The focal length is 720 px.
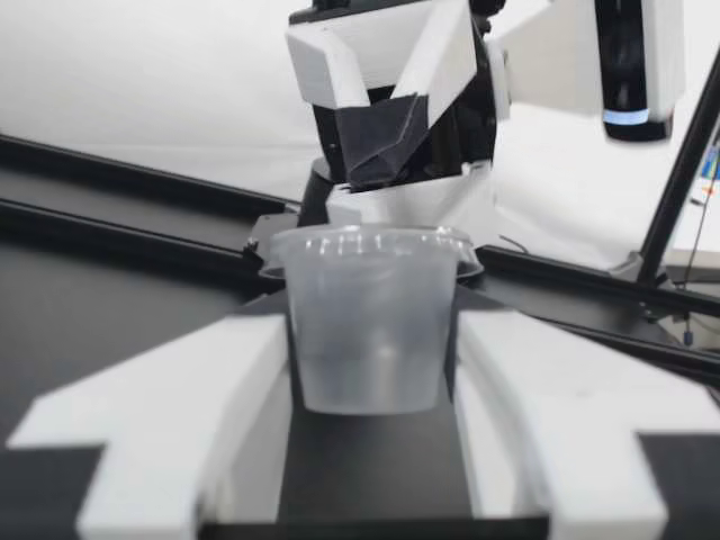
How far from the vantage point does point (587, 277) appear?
763 mm

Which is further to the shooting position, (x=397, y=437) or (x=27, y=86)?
(x=27, y=86)

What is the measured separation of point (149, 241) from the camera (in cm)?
57.1

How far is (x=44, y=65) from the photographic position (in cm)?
79.1

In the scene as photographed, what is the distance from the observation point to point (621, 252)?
2.759ft

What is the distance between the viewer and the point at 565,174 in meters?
0.859

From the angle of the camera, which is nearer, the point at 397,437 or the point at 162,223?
the point at 397,437

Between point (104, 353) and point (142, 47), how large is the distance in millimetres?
482

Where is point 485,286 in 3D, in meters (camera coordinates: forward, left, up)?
(0.701, -0.100, -0.020)

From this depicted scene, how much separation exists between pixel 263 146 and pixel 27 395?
0.536 metres

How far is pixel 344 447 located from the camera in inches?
16.46

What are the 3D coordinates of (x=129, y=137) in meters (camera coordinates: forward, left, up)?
(0.838, 0.295, 0.150)

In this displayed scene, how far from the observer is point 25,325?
17.67 inches

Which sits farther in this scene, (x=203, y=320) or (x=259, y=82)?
(x=259, y=82)

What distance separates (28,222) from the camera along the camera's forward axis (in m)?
0.566

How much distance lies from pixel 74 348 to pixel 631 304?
21.53 inches

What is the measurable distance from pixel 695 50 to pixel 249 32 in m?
0.482
